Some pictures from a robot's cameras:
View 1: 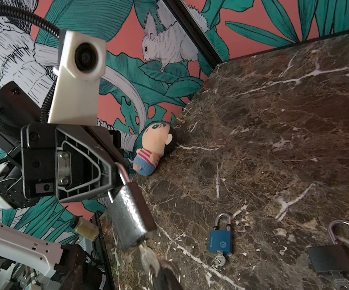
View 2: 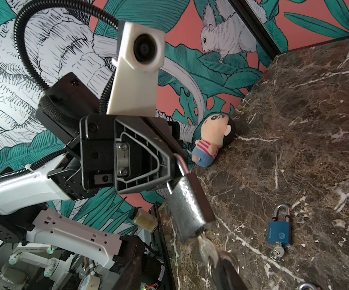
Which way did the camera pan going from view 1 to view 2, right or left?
Left.
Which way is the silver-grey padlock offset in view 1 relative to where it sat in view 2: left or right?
Left.
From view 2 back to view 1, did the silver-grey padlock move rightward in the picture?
No.
